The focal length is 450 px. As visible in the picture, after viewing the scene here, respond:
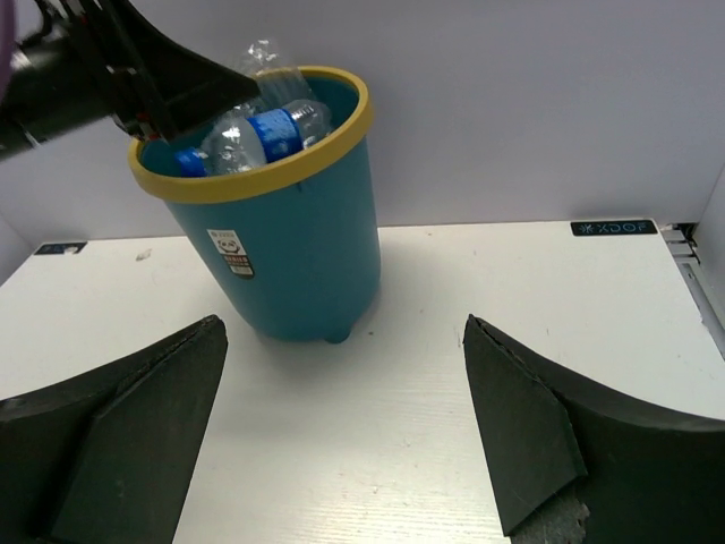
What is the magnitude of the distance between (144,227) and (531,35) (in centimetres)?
69.8

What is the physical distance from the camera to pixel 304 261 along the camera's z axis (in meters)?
0.453

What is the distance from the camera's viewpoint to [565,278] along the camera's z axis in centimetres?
58.1

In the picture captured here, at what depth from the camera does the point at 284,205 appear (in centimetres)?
39.6

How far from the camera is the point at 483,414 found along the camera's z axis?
0.419ft

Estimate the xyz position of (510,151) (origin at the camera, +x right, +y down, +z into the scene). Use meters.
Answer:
(0.202, -0.174, 0.605)

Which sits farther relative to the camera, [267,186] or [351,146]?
[351,146]

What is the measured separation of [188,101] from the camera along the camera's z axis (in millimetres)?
319

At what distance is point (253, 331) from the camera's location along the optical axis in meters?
0.613

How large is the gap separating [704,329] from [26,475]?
0.616m

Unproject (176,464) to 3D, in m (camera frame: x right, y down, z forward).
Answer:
(-0.048, 0.047, 0.112)

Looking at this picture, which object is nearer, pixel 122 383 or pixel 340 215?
pixel 122 383

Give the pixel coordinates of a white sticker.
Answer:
(232, 252)

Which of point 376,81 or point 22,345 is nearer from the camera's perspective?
point 376,81

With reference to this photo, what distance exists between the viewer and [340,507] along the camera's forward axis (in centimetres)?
42.8

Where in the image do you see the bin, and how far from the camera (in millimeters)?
[300, 226], 419 millimeters

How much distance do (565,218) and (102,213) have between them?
796 mm

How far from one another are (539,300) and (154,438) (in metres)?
0.537

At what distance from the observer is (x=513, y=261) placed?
62.0cm
